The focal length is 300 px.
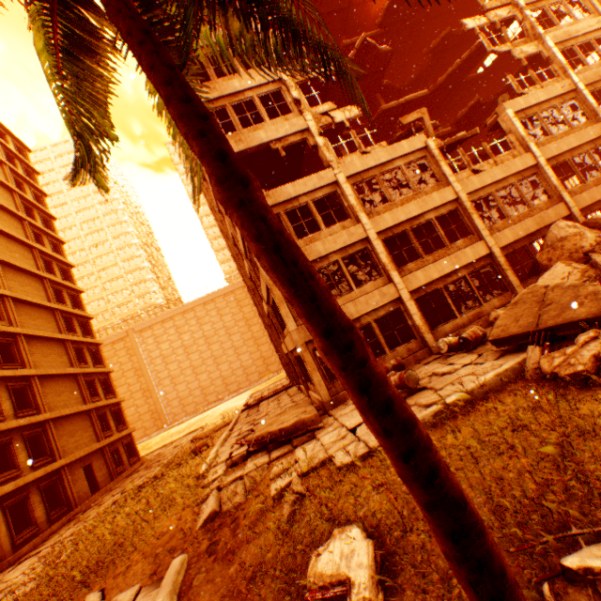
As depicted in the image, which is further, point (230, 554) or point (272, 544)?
point (230, 554)

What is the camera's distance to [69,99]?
2.71 metres

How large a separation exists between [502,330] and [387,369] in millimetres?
4372

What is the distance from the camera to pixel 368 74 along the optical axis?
71.1 ft

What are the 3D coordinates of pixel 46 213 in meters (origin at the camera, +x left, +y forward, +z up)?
(26.61, 31.48, 9.10)

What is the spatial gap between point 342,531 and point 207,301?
55251 mm

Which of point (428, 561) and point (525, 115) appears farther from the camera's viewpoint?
point (525, 115)

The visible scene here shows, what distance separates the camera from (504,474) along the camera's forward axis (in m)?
4.21

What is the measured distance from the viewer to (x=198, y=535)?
313 inches

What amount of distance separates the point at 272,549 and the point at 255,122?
18646mm

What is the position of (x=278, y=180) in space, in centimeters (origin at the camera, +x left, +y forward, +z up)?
(131, 1780, 709)

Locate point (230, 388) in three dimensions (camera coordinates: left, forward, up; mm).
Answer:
(12579, 54031, -15787)

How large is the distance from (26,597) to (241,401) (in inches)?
1137

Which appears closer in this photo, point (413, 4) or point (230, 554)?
point (230, 554)

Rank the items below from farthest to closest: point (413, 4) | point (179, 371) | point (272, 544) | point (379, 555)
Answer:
point (179, 371)
point (413, 4)
point (272, 544)
point (379, 555)

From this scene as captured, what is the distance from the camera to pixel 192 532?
8.14 metres

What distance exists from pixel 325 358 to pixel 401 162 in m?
15.4

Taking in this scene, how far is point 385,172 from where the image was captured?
14.4 metres

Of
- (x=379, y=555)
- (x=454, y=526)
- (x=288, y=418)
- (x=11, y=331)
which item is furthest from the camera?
(x=11, y=331)

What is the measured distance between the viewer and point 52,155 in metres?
69.2

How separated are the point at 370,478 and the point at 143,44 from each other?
6357 millimetres

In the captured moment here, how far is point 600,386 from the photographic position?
4.88m

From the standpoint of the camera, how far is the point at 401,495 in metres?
4.76
